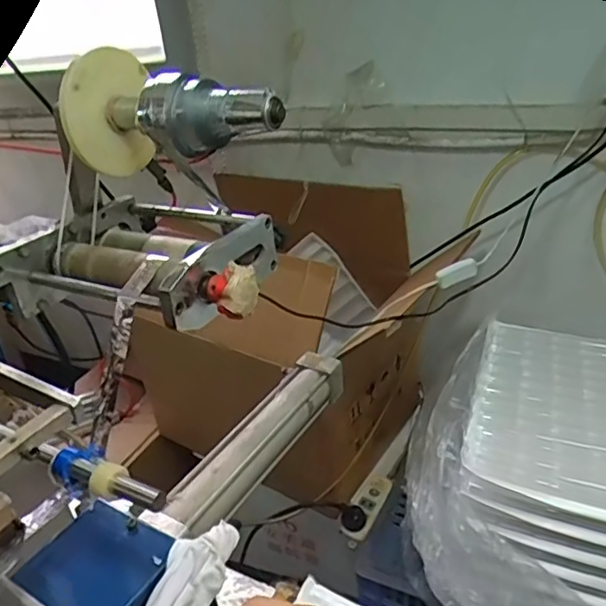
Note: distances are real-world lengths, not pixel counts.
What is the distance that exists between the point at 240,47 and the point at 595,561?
3.268 feet

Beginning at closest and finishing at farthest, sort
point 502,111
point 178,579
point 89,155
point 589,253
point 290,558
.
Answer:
1. point 178,579
2. point 89,155
3. point 502,111
4. point 589,253
5. point 290,558

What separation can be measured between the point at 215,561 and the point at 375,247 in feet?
2.35

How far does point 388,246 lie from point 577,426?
1.569ft

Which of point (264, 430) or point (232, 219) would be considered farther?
point (264, 430)

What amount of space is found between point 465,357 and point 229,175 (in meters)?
0.67

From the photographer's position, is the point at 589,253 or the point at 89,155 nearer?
the point at 89,155

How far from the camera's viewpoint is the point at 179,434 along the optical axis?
1148 mm

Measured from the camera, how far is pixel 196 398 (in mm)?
1011

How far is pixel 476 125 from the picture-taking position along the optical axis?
925 mm

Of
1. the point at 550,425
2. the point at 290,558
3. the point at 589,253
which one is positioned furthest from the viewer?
the point at 290,558

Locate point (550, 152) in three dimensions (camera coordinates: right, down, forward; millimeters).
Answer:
(400, -243, 900)

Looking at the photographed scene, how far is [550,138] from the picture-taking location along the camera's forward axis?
0.91 metres

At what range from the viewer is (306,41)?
0.98 meters

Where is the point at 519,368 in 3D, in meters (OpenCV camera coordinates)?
(0.288, 0.088, 0.747)

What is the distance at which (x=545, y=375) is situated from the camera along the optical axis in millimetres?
731

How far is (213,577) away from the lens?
1.372 ft

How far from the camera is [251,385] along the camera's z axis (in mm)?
950

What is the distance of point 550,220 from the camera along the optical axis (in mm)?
979

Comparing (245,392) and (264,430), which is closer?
(264,430)

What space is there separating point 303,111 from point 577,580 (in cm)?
87.9

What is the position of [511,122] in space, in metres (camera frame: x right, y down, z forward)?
(0.340, -0.295, 0.908)

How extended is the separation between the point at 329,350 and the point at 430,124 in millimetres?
475
